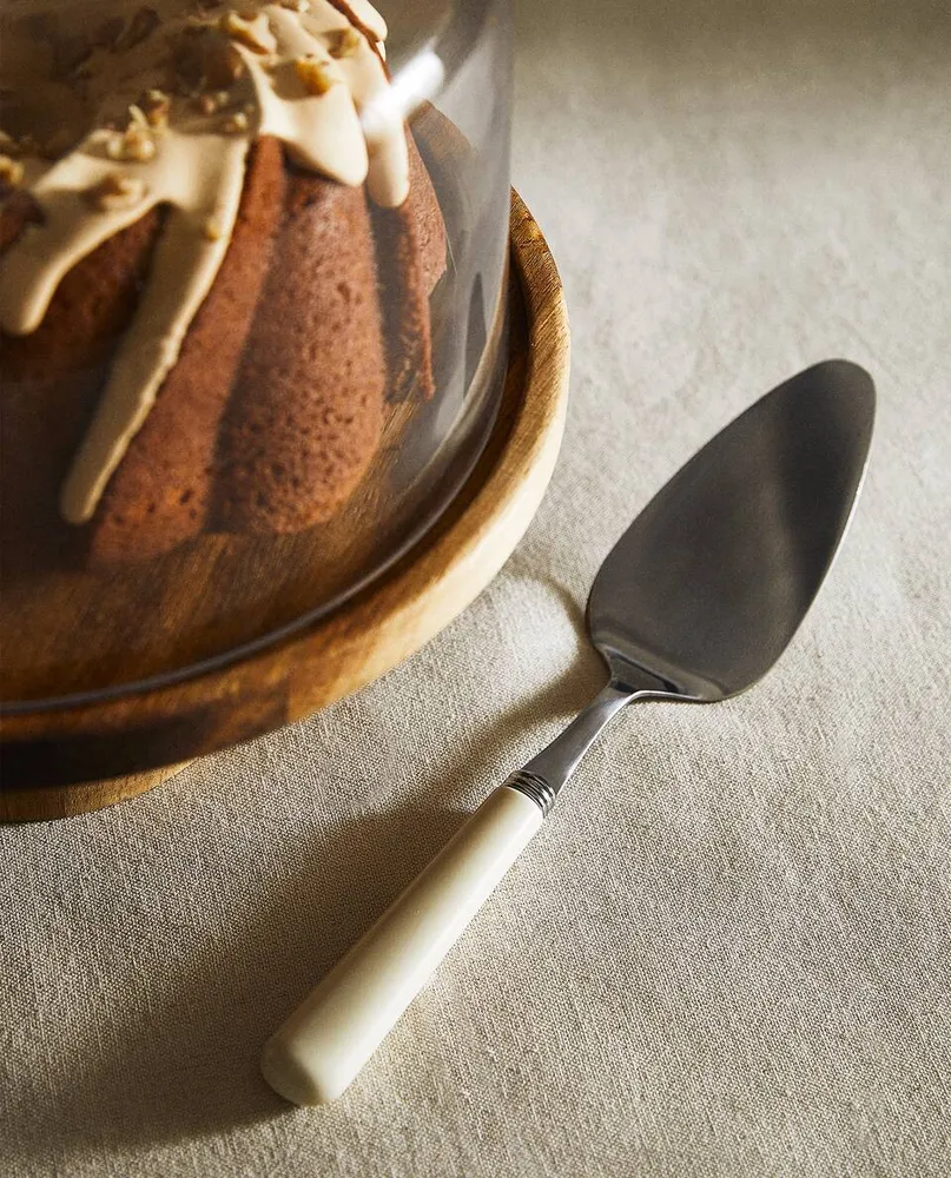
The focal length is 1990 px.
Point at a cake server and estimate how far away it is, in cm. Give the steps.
Pixel: (651, 649)
Edge pixels: (285, 1091), (869, 378)
Apparent size = sqrt((869 - 285)^2 + (1091 - 378)^2) = 922 px
Real size: about 24.4 cm
Distance from the camera = focal length * real size / apparent size = 1990 * 24.4 / 922 = 52.7 cm
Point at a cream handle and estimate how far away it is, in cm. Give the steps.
Pixel: (397, 955)
Edge pixels: (282, 1094), (527, 798)
Apparent size = sqrt((527 - 282)^2 + (1094 - 798)^2) = 384 px
Real size: about 8.5 cm
Distance from the camera = focal length * real size / apparent size = 1990 * 8.5 / 384 = 44.0 cm
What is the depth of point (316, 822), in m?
0.491
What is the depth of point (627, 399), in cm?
62.1
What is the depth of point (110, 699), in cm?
40.0
